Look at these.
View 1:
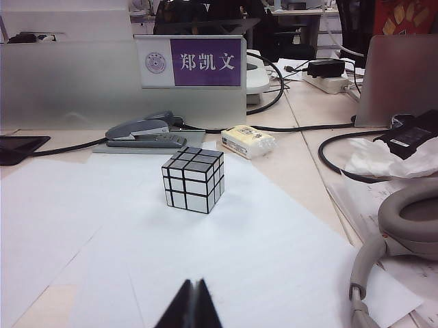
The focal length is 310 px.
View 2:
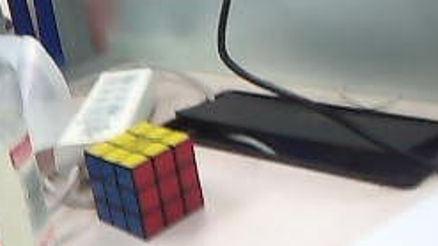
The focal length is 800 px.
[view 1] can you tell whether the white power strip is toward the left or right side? right
